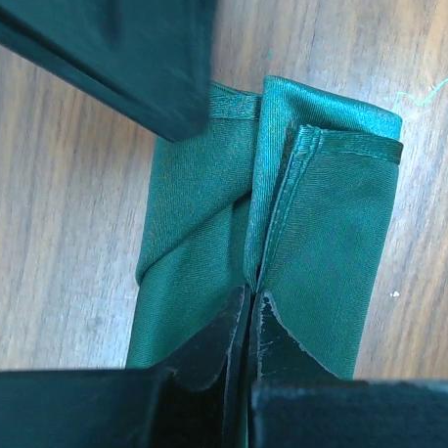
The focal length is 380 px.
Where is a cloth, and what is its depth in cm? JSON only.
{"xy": [275, 201], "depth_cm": 14.6}
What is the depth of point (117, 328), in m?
0.160
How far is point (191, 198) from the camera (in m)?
0.147
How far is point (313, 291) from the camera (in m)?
0.152
